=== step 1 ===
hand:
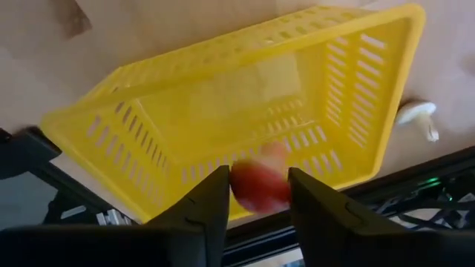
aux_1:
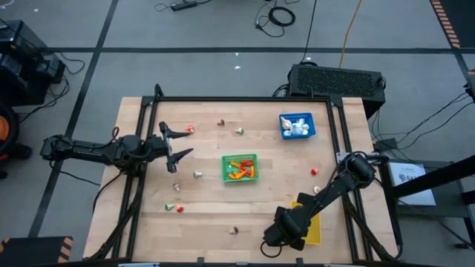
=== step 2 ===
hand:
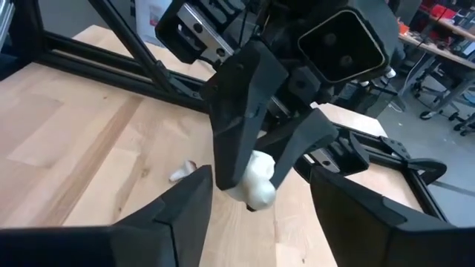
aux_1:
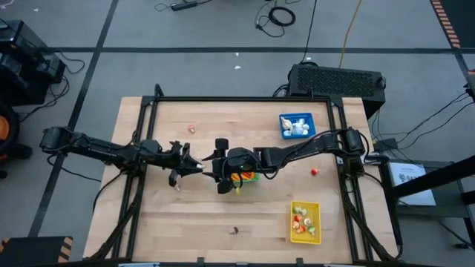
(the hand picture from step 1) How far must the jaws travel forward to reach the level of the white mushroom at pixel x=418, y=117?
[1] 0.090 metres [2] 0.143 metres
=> [1] 0.090 metres
